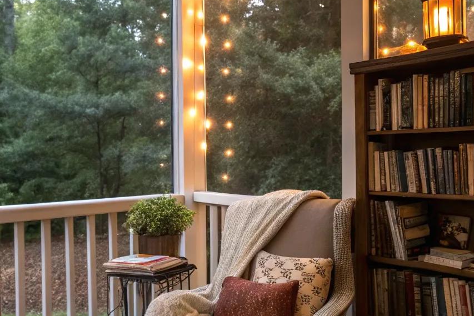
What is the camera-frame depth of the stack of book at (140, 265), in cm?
262.5
